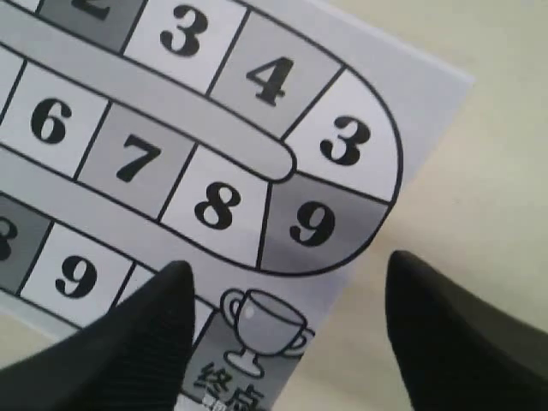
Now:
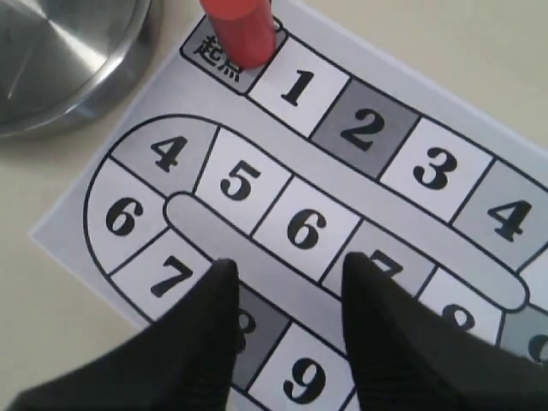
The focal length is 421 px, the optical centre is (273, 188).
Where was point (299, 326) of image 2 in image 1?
[62, 226]
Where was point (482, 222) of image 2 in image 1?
[241, 88]
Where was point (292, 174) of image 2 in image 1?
[24, 59]
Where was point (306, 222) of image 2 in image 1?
[50, 113]
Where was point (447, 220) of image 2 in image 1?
[203, 91]
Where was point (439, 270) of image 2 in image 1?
[200, 147]
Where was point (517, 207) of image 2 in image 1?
[277, 66]
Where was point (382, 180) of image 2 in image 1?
[126, 53]
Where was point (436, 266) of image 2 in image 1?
[196, 144]
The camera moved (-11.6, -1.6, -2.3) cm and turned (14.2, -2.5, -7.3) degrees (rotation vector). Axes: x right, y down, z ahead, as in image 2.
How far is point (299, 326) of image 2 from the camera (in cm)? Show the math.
Same point in image 1: (62, 226)
Lens distortion: small
Corrected for the turn = (62, 226) rotated by (-14.2, 2.5, 7.3) degrees = (65, 306)
Parallax in x = 65 - 299 = -234 px
Pixels from centre = 65 - 273 = -208 px
Depth = (focal length * move right - pixels from centre * move ahead) / parallax = (421 * (-11.6) - (-208) * (-2.3)) / (-234) = (-4883.6 - 478.4) / (-234) = -5362 / (-234) = 22.9 cm
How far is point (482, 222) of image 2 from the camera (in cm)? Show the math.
Same point in image 1: (241, 88)
Lens distortion: small
Corrected for the turn = (241, 88) rotated by (-14.2, 2.5, 7.3) degrees = (266, 192)
Parallax in x = 266 - 482 = -216 px
Pixels from centre = 266 - 273 = -7 px
Depth = (focal length * move right - pixels from centre * move ahead) / parallax = (421 * (-11.6) - (-7) * (-2.3)) / (-216) = (-4883.6 - 16.1) / (-216) = -4899.7 / (-216) = 22.7 cm
